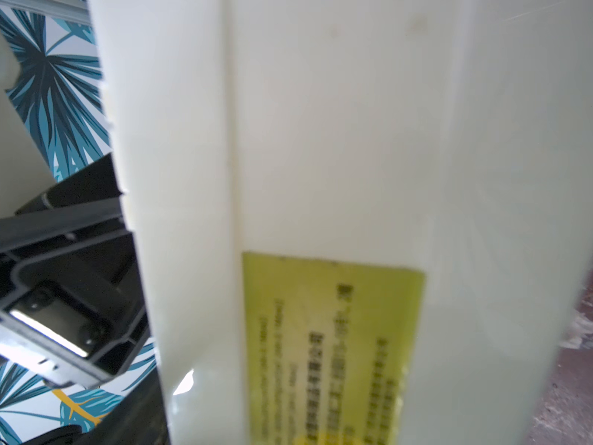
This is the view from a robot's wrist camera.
1. Give me the depth of the point at x=71, y=305. (Unit: inches) Answer in JSON.
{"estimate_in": 4}
2. What is the distance between the camera and the point at x=32, y=307, in inches? Answer in JSON.
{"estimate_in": 3}
3. Is the point at x=240, y=402 less than 3 in from the camera? Answer in JSON.
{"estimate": true}
4. Judging from the image, how far is the point at x=240, y=402 from the point at x=32, y=307, in inches? Answer in JSON.
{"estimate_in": 3}
5. Give the depth of the point at x=67, y=372 relative to the camera. (Unit: inches) Answer in JSON.
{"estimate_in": 4}
6. Give me the depth of the point at x=3, y=314. (Unit: inches) Answer in JSON.
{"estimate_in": 3}
7. From this vantage point, how far off is the point at x=366, y=427, in inches? Answer in JSON.
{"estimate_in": 2}
